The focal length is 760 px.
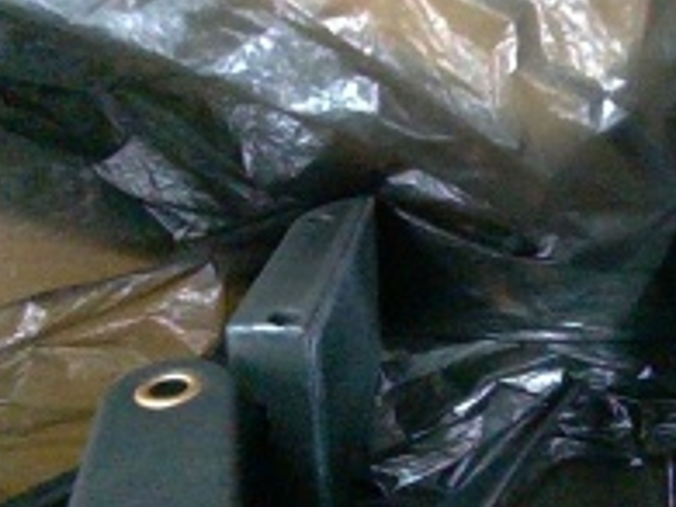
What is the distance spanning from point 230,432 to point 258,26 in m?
0.040

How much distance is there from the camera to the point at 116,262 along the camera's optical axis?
102 mm

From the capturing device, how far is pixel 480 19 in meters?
0.074

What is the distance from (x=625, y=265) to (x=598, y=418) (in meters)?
0.023

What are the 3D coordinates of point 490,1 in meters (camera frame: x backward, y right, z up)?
(-0.074, 0.015, 0.025)

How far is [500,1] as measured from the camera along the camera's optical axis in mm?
74

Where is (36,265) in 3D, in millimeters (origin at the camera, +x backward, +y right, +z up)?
(-102, -37, -1)

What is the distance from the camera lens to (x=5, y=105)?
3.92 inches

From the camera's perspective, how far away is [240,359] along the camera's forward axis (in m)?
0.072

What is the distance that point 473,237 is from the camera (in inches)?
3.59

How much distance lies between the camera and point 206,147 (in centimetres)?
9.1

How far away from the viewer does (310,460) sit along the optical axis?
0.074 meters

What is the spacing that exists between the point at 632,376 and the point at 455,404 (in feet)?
0.080

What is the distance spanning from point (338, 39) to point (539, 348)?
0.049 metres

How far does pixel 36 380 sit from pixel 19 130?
0.102 ft

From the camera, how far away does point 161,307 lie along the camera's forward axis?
0.101 meters

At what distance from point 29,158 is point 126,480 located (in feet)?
0.184

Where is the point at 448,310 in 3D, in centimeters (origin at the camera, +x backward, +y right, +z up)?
(-9.9, 1.5, -0.8)
